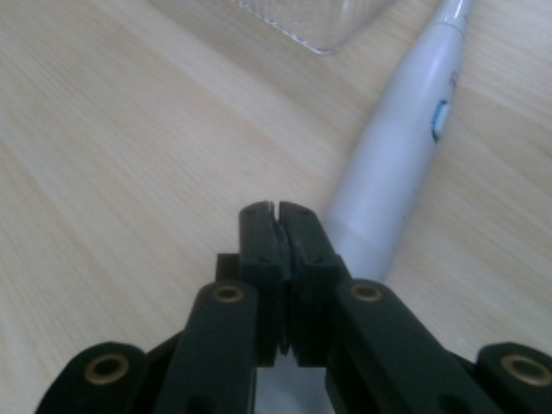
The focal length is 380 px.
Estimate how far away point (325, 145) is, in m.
0.149
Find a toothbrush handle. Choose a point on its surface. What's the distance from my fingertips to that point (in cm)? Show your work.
Where the fingertips would meet: at (268, 228), depth ≈ 11.2 cm
Toothbrush handle: at (399, 145), depth ≈ 13.2 cm
Ahead = object depth - fingertip depth = 13.2 - 11.2 = 2.0 cm
Right of the fingertips ≈ 4.8 cm
Down from the fingertips ≈ -2.8 cm
Straight-line distance = √(ahead² + right² + down²) = √(2.0² + 4.8² + (-2.8)²) = 5.9 cm
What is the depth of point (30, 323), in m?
0.135
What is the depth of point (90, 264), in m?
0.141
